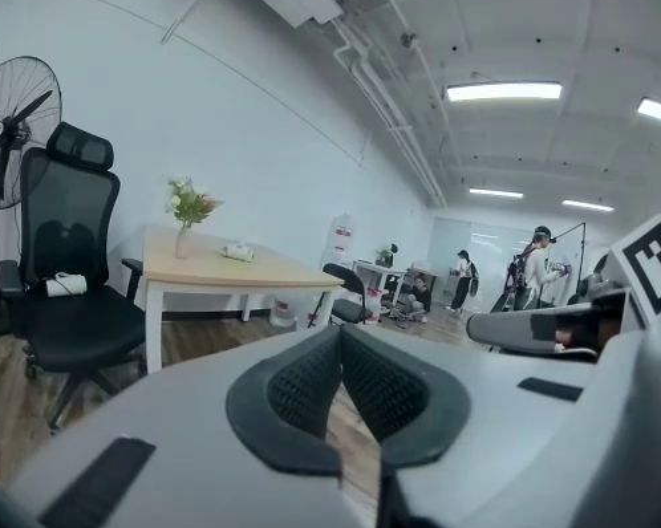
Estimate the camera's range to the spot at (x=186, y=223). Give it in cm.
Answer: 68.0 centimeters
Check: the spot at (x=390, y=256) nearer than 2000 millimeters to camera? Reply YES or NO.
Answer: NO
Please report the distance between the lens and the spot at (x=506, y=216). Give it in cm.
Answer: 390.3 centimeters
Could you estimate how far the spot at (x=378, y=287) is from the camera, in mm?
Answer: 2709 millimeters
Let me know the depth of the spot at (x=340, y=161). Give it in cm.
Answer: 223.8 centimeters
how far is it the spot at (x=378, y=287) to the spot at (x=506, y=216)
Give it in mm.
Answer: 4182 millimeters
